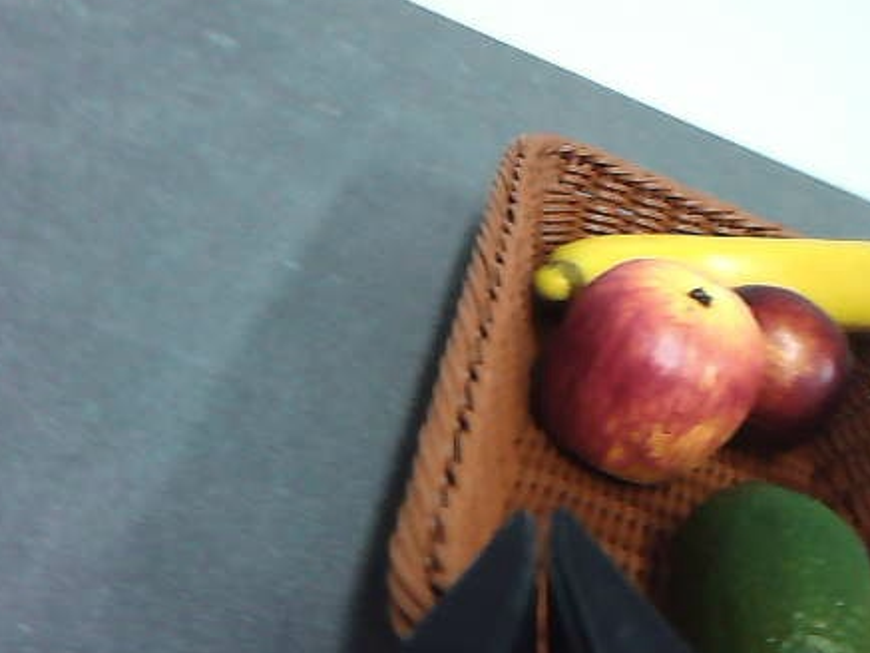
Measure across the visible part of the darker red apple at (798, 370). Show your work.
Physical size ≈ 5.0 cm
Edges: (795, 295), (802, 428)
Size in pixels = sqrt((802 - 795)^2 + (428 - 295)^2) = 133 px
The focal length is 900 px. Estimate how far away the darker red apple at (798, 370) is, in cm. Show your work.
Distance from the camera = focal length * physical size / size in pixels = 900 * 5.0 / 133 = 33.8 cm
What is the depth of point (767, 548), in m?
0.24
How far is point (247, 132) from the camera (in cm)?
41.7
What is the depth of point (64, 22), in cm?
42.8
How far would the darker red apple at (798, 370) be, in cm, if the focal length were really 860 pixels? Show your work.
Distance from the camera = focal length * physical size / size in pixels = 860 * 5.0 / 133 = 32.3 cm
